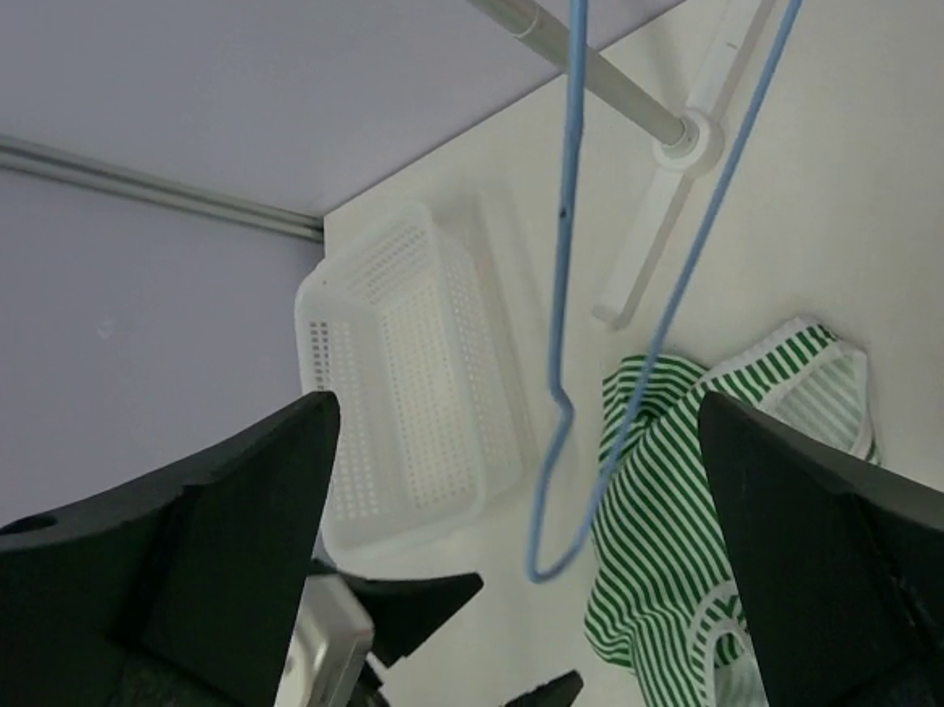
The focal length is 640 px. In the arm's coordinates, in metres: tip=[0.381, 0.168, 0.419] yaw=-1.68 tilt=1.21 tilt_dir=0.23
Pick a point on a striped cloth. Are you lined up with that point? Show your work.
Striped cloth: pixel (664, 610)
Going straight down, the gripper lands at: (901, 439)
Offset right in the image ≈ -0.173 m
Offset up in the image ≈ -0.130 m
Image right, in the arm's axes = (cos(yaw), sin(yaw)) = (cos(-1.68), sin(-1.68)) = (-0.109, -0.994)
Image up, in the arm's axes = (-sin(yaw), cos(yaw)) = (0.994, -0.109)
Move = offset right * image right + offset up * image up = -0.173 * (-0.109, -0.994) + (-0.130) * (0.994, -0.109) = (-0.110, 0.186) m
Goal = tip + move = (0.381, 0.168) + (-0.110, 0.186) = (0.271, 0.354) m
Distance to move = sqrt((-0.110)^2 + 0.186^2) = 0.216 m
Lined up (within 0.02 m)? 0.216 >= 0.02, so no
